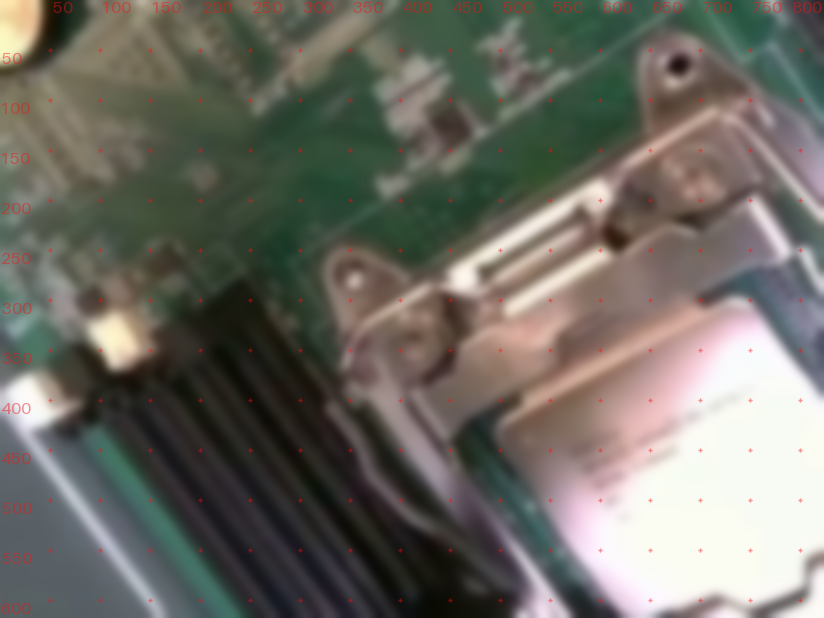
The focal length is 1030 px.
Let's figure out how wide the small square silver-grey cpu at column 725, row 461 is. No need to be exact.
Approximately 43 millimetres
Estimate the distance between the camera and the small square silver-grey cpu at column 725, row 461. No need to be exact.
Approximately 144 millimetres
